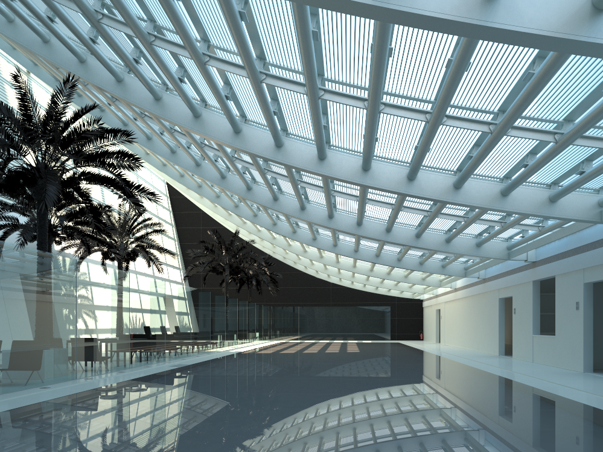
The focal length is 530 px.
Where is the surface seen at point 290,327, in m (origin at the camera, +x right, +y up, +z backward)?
(-0.89, -7.85, -40.17)

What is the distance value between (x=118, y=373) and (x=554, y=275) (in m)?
12.3

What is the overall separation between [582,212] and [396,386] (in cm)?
514

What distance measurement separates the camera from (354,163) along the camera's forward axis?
11.5 m

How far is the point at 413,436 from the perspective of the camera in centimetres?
552

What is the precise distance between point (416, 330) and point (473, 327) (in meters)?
16.4

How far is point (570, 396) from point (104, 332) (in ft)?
33.7

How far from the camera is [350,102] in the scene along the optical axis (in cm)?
861

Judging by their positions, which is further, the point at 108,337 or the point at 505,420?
the point at 108,337

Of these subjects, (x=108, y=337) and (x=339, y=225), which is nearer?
(x=108, y=337)

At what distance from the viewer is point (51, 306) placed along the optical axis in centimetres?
1045

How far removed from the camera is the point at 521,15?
5.20 metres

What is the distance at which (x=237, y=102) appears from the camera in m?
11.2

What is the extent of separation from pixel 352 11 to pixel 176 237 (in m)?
39.1

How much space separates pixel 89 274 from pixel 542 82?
9.92 metres

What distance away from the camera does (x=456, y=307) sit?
2853cm

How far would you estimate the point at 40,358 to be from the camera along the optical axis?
9.92 m

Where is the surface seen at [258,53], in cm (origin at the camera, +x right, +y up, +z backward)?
(-67, 259, -870)

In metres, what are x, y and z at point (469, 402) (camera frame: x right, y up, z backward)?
(2.68, -2.79, -8.03)

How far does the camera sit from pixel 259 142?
462 inches

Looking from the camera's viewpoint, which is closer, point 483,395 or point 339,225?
point 483,395

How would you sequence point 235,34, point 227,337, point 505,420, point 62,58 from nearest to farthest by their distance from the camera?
point 505,420, point 235,34, point 62,58, point 227,337

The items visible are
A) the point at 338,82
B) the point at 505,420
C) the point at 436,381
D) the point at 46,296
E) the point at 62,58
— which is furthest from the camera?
the point at 62,58
